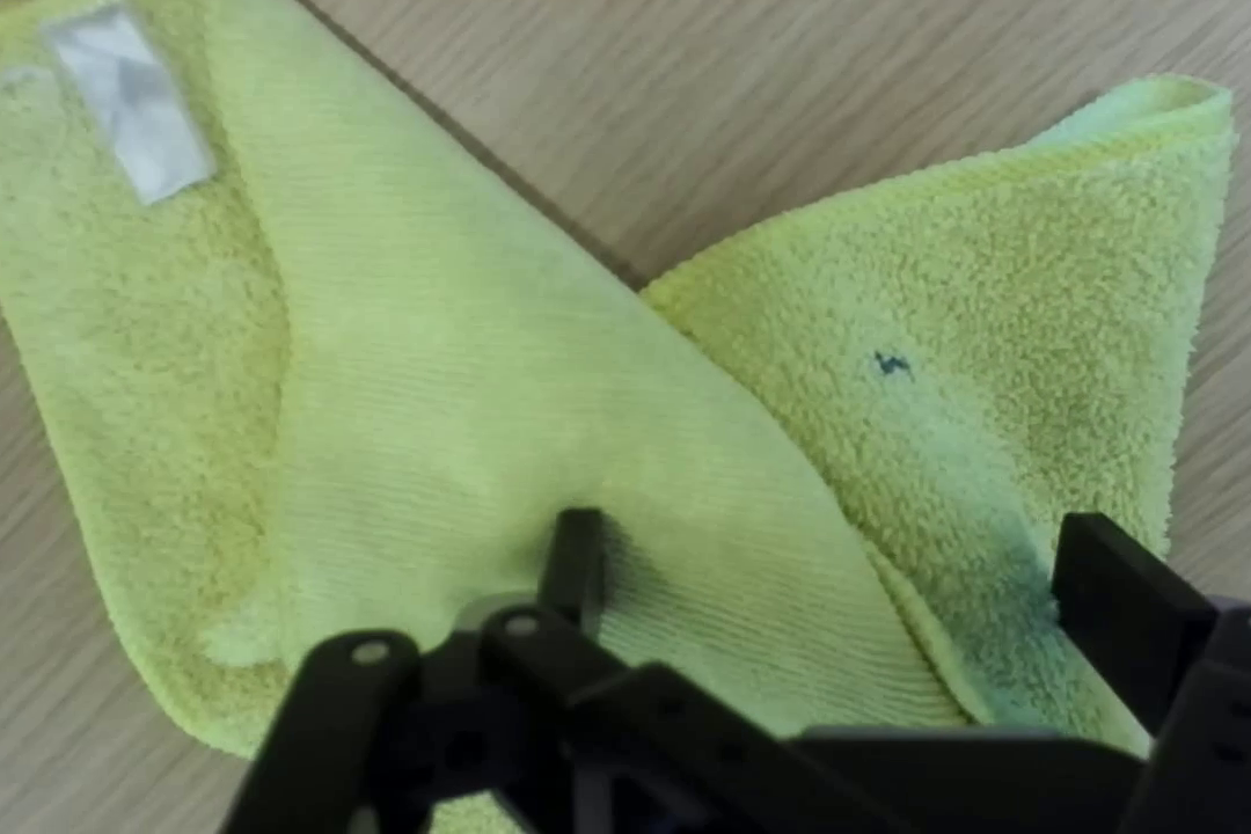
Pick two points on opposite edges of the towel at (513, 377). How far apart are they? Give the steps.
True size ~ 23.4 cm
Endpoints: (29, 377), (1182, 377)
Apparent size = 1182 - 29 = 1153 px
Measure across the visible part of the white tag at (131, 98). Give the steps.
True size ~ 1.7 cm
Endpoints: (96, 119), (170, 76)
Apparent size = sqrt((170 - 96)**2 + (119 - 76)**2) = 86 px
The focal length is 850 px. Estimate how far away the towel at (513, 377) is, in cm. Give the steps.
Distance from the camera = focal length * true size / apparent size = 850 * 23.4 / 1153 = 17.3 cm
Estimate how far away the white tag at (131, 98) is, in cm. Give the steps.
Distance from the camera = focal length * true size / apparent size = 850 * 1.7 / 86 = 16.8 cm
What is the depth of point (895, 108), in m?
0.171
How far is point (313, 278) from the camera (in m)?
0.163
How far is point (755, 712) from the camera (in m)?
0.151
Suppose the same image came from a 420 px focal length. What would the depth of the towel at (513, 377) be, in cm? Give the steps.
Distance from the camera = focal length * true size / apparent size = 420 * 23.4 / 1153 = 8.5 cm
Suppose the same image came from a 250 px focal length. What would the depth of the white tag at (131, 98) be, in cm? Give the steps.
Distance from the camera = focal length * true size / apparent size = 250 * 1.7 / 86 = 4.9 cm
